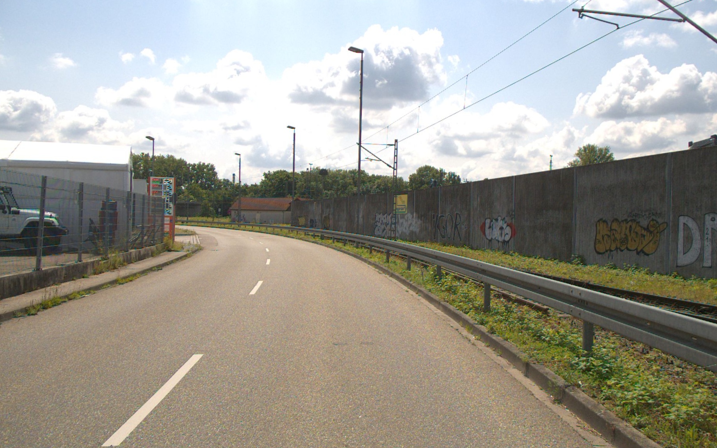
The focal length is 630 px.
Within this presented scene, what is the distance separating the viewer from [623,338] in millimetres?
6573

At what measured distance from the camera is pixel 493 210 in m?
35.7

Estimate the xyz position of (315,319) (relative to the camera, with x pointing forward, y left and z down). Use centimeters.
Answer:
(929, 64, 135)

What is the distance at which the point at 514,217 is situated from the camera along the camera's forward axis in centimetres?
3301

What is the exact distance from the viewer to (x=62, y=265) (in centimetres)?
1425

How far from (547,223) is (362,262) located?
1217 centimetres

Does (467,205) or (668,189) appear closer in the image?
(668,189)

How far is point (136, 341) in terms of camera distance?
7.69 m

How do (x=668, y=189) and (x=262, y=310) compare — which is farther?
(x=668, y=189)

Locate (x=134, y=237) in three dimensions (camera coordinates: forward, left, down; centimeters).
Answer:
(2145, 762, 43)

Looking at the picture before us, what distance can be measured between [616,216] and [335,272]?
1276 centimetres

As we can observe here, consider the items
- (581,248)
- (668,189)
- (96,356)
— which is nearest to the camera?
(96,356)

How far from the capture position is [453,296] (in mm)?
11099

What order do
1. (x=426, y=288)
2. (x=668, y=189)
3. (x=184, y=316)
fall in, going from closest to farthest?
(x=184, y=316)
(x=426, y=288)
(x=668, y=189)

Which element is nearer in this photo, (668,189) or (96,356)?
(96,356)

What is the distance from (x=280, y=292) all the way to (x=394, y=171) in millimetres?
36542

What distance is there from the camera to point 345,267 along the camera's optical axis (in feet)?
63.3

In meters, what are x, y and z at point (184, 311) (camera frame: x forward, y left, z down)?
(10.16, 2.80, 1.34)

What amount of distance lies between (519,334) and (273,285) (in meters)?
7.67

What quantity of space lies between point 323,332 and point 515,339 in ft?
8.25

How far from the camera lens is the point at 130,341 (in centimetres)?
770

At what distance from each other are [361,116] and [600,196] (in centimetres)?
1334

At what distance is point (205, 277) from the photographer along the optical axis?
53.3 ft
